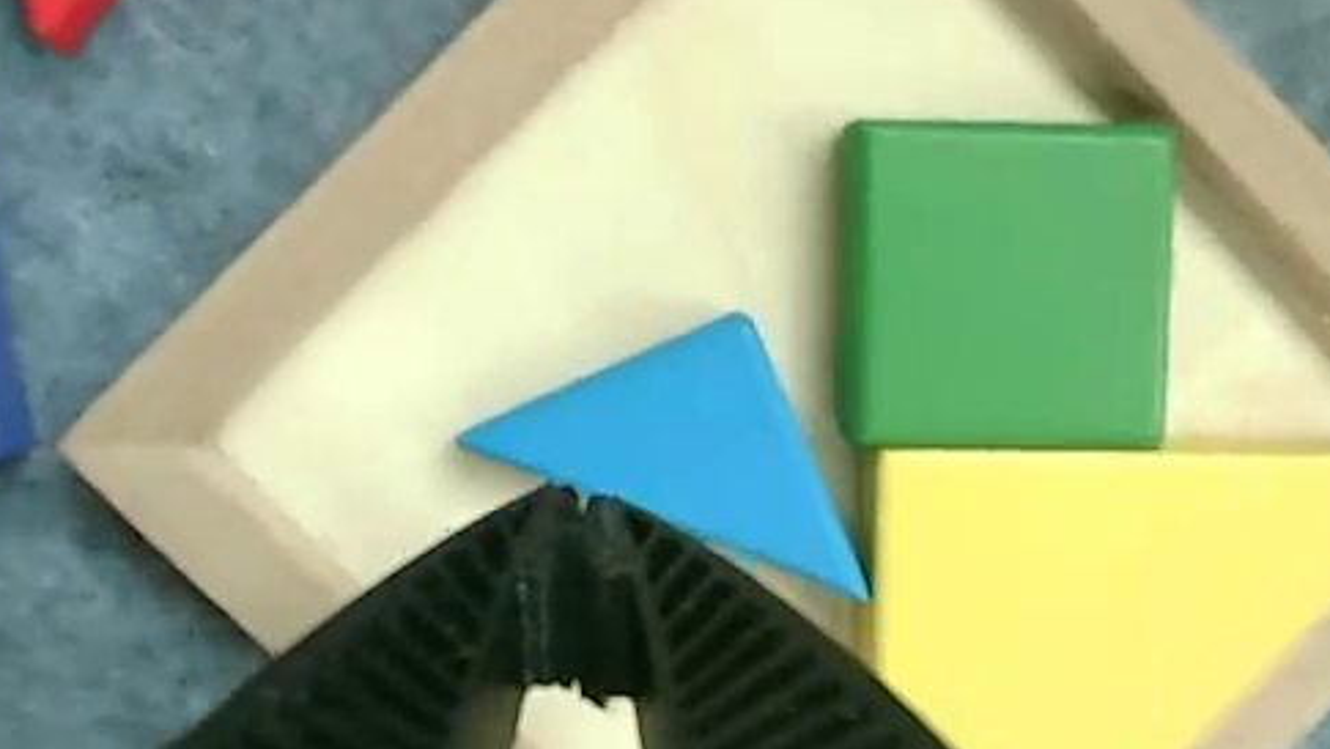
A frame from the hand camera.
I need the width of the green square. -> 36 millimeters
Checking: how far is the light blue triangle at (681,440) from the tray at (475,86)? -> approx 44 millimeters
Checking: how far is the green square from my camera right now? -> About 134 millimeters.
